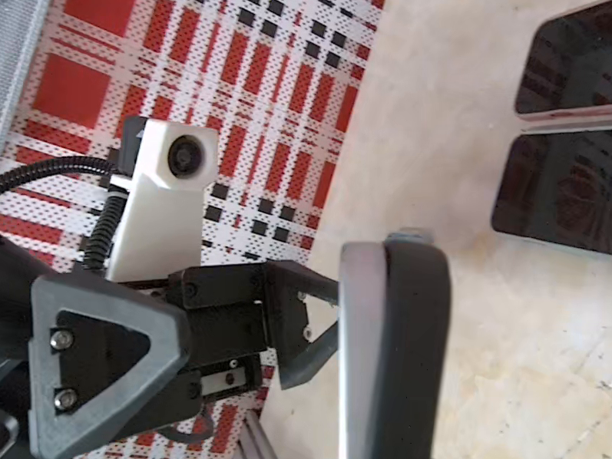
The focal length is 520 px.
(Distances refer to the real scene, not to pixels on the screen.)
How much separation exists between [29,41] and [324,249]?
407mm

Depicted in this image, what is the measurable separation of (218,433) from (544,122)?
2.045 feet

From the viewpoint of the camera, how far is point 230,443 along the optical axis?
0.785 meters

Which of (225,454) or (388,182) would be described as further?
(225,454)

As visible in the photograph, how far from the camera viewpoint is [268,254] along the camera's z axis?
0.771 m

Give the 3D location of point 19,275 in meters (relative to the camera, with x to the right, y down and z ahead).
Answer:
(-0.151, 0.023, 0.300)

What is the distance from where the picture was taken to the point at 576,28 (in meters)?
0.333

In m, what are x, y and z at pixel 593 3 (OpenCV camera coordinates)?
(0.204, -0.150, 0.337)

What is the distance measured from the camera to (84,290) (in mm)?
211

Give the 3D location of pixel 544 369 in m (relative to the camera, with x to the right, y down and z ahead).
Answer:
(0.146, 0.079, 0.301)

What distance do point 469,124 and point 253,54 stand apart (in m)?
0.391

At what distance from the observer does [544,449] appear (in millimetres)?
287

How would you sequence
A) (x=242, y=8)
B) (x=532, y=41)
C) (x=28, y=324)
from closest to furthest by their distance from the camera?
(x=28, y=324), (x=532, y=41), (x=242, y=8)

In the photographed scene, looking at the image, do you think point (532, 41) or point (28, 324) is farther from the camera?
point (532, 41)

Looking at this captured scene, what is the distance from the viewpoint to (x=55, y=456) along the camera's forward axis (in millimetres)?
213

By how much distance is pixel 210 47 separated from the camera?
0.714 meters

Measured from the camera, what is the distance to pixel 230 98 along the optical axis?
0.729 m

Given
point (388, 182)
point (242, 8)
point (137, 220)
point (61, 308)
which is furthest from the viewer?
point (242, 8)

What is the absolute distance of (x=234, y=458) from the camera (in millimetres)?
777

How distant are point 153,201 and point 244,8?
52.6cm

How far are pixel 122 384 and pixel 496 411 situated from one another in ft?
0.783

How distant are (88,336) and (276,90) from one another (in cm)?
57.5

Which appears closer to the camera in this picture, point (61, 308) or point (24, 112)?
point (61, 308)
